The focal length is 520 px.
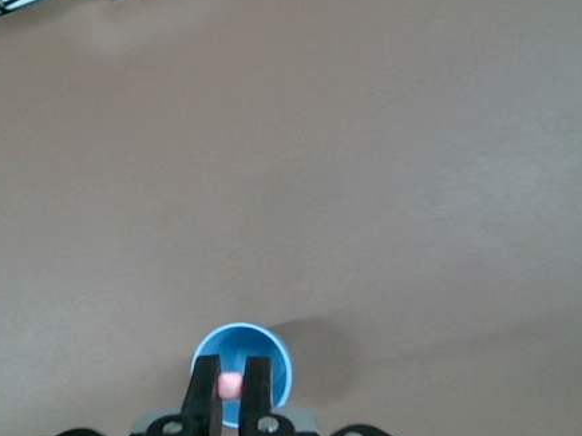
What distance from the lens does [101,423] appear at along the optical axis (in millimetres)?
513

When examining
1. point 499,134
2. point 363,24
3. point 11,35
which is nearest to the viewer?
point 499,134

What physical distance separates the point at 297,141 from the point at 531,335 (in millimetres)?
291

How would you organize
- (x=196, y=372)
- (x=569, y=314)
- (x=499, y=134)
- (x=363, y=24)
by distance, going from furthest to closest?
(x=363, y=24), (x=499, y=134), (x=569, y=314), (x=196, y=372)

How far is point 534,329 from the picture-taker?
49.1cm

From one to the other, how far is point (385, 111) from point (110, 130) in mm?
302

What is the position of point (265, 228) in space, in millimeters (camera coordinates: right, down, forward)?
(-27, 10, 531)

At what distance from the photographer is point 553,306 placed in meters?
0.493

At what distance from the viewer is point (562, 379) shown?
481mm

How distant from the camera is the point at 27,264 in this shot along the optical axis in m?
0.549

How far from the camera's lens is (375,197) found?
0.526 m

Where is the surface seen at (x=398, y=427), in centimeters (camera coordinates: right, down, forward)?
(9.7, 19.2, 48.6)

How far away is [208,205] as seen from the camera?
1.775 ft

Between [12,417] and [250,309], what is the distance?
0.887 ft

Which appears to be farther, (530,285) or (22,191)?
(22,191)

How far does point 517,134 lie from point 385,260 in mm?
183

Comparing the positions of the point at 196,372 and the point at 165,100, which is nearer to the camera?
the point at 196,372

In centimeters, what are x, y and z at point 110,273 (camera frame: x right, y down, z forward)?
(-19.0, 5.8, 53.9)

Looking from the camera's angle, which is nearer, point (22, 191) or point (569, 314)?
point (569, 314)

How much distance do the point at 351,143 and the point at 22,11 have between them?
0.432 meters

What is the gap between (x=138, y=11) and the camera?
1.927 ft

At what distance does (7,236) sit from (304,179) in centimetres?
33.3

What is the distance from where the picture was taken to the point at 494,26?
545 millimetres
